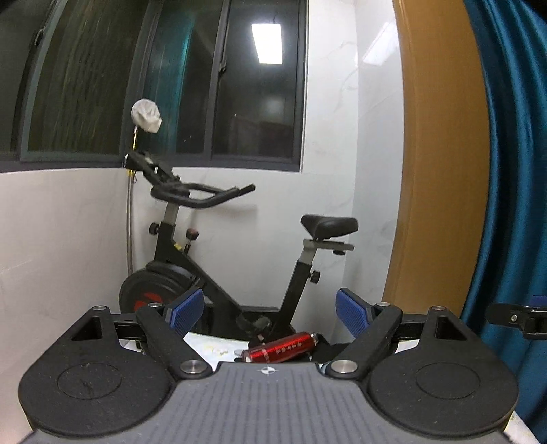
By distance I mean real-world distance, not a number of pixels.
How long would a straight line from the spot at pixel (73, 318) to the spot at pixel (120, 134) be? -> 993 mm.
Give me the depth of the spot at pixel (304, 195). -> 1181 mm.
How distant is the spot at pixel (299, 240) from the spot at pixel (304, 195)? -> 216 mm.
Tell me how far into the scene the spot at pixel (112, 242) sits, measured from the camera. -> 1046 mm.
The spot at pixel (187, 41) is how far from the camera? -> 1122 mm.
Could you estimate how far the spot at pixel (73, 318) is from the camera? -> 751 mm.
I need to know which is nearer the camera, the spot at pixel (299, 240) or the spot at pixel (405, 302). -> The spot at pixel (405, 302).
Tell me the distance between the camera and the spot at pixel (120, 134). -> 1172 mm.
